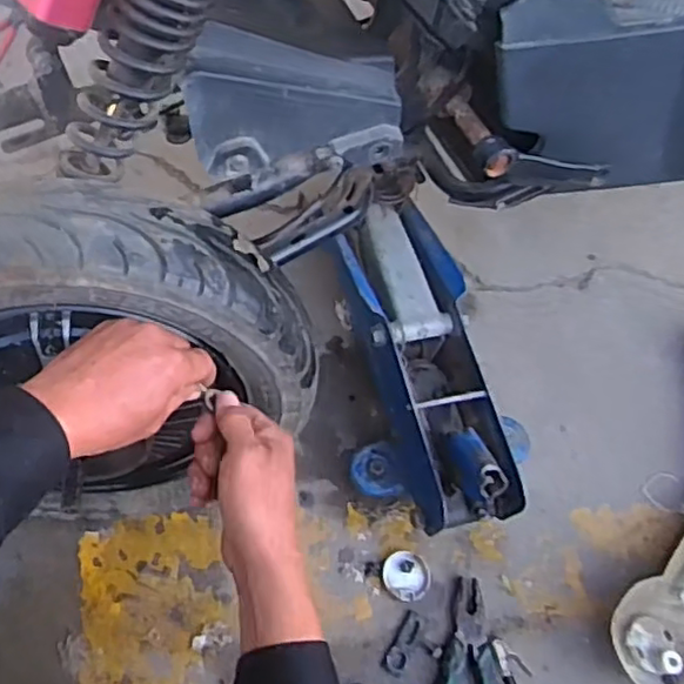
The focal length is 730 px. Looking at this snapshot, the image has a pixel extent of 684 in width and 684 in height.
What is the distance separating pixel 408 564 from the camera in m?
0.77

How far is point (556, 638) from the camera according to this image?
2.573ft

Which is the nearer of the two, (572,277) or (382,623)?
(382,623)

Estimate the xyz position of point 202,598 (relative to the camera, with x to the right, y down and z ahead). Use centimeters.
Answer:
(-14.3, 25.8, 72.7)

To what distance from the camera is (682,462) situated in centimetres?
86.9

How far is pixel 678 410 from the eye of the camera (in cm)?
89.2

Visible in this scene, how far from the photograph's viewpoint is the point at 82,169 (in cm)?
50.2

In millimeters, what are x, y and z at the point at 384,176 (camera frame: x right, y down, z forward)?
(37, -159, 713)

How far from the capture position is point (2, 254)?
424 mm

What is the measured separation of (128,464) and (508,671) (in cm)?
42.6

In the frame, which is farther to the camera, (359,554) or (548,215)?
(548,215)

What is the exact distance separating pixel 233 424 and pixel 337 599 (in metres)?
0.32

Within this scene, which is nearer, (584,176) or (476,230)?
(584,176)

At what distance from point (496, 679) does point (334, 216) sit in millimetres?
469

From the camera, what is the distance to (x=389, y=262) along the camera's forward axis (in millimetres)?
777

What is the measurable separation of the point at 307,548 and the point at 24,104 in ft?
1.71

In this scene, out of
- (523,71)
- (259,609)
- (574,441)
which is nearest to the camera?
(259,609)

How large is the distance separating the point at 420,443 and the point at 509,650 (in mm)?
232

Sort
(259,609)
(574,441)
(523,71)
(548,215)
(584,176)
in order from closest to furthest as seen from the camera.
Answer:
(259,609) < (523,71) < (584,176) < (574,441) < (548,215)

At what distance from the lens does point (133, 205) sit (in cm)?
46.1

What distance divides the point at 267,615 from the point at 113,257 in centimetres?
24.8

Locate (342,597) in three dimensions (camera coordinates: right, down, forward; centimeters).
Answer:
(-0.3, 25.7, 74.8)

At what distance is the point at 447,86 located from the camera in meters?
0.63
